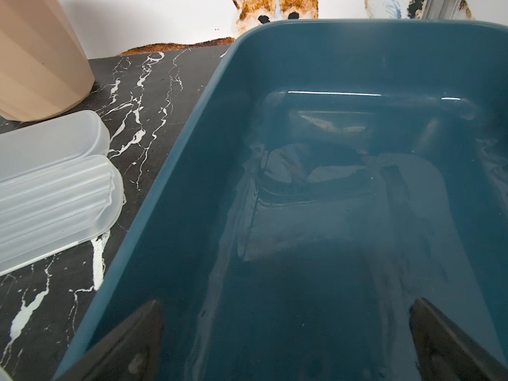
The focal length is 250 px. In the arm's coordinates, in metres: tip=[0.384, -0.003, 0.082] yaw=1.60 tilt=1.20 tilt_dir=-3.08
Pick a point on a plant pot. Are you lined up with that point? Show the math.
Plant pot: at (12, 56)
Going straight down, the gripper lands at: (294, 344)
Gap right in the image ≈ -0.266 m
Gap up in the image ≈ 0.206 m
Image right, in the arm's axes = (cos(yaw), sin(yaw)) = (cos(1.60), sin(1.60)) = (-0.029, 1.000)
Image up, in the arm's axes = (-sin(yaw), cos(yaw)) = (-1.000, -0.029)
Move = gap right × image right + gap up × image up = -0.266 × (-0.029, 1.000) + 0.206 × (-1.000, -0.029) = (-0.198, -0.272) m
Target = tip + move = (0.384, -0.003) + (-0.198, -0.272) = (0.186, -0.275) m
Length of the move = √((-0.198)² + (-0.272)²) = 0.336 m
Lined up (within 0.02 m)? 0.336 ≥ 0.02, so no
